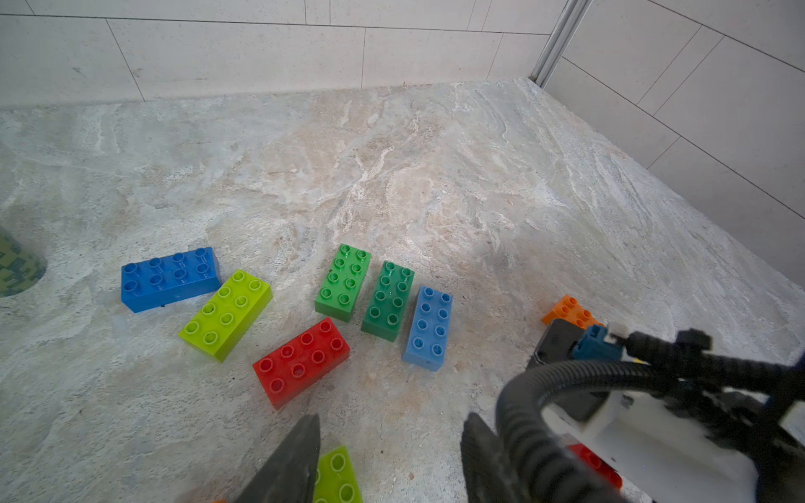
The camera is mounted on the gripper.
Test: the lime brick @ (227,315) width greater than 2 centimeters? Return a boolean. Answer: true
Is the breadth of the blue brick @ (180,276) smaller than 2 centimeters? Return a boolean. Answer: false
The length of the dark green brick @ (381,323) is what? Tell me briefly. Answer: That's around 6 centimeters.
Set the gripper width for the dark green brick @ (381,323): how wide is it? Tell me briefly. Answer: It's about 3 centimeters across.
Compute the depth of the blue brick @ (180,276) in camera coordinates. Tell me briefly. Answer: Somewhere near 22 centimeters.
